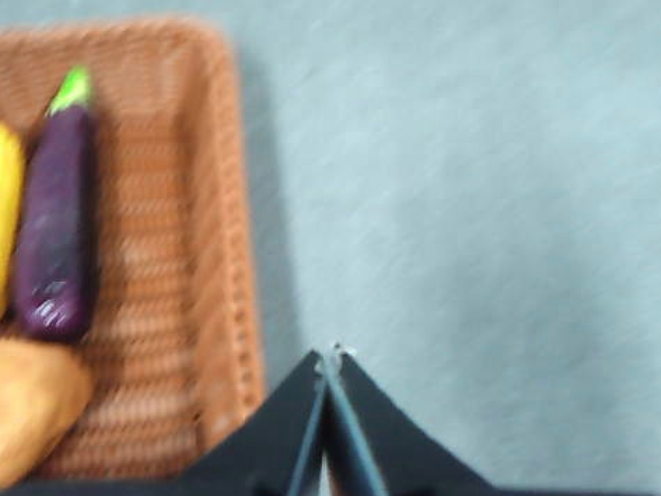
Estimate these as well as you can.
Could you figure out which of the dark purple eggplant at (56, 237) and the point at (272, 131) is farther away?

The point at (272, 131)

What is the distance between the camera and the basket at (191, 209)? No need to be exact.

38 centimetres

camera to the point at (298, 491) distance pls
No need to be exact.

9 centimetres

